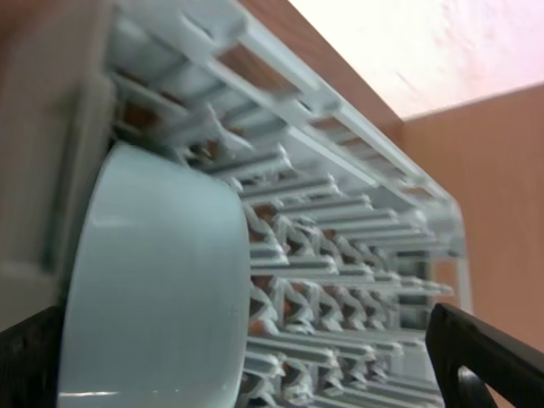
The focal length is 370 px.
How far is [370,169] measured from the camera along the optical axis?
36.6 centimetres

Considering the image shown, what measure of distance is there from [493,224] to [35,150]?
59.6 cm

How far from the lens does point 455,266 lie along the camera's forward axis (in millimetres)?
479

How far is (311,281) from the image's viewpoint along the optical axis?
0.337 metres

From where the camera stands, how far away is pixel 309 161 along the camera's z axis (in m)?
0.333

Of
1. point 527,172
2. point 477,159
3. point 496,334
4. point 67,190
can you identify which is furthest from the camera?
point 477,159

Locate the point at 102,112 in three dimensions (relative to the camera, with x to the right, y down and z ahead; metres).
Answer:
(-0.054, -0.029, 0.113)

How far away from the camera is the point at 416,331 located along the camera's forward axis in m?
0.470

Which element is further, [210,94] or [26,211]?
[210,94]

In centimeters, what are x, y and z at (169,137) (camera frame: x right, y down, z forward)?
(-6.8, -4.4, 23.9)

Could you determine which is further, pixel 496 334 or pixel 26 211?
pixel 26 211

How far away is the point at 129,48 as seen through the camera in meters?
0.188

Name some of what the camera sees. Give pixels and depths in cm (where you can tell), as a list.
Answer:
- small light-blue bowl (164,296)
- rack (336,215): 36.0 cm

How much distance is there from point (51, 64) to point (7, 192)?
0.053 m

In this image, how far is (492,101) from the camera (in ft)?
1.978

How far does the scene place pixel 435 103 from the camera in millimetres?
630

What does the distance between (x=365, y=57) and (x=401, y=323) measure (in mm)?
360

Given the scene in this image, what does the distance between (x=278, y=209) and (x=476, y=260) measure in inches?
15.30
